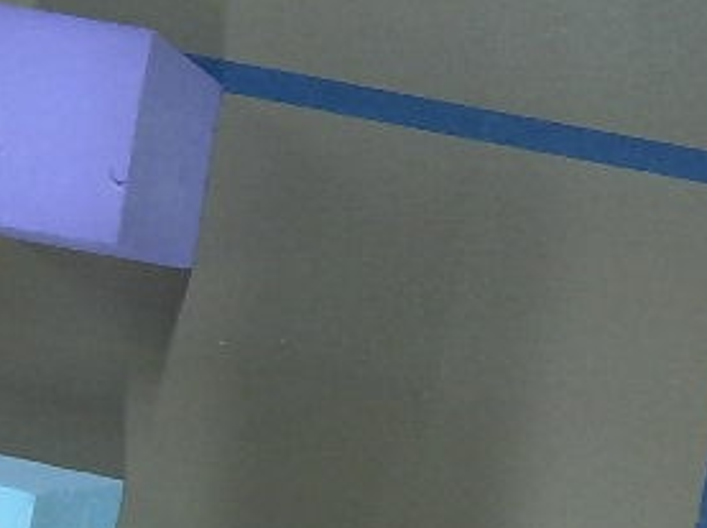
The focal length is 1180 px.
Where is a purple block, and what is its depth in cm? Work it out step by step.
Position in the image: (62, 126)
Endpoints: (48, 241), (87, 20)
Span in pixels = √((87 − 48)² + (241 − 20)²) = 224 px
Real span ≈ 6.2 cm
Depth = focal length × real span ÷ span in pixels = 1180 × 6.2 ÷ 224 = 32.7 cm
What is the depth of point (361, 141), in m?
0.379
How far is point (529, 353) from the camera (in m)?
0.377
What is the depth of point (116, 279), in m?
0.384
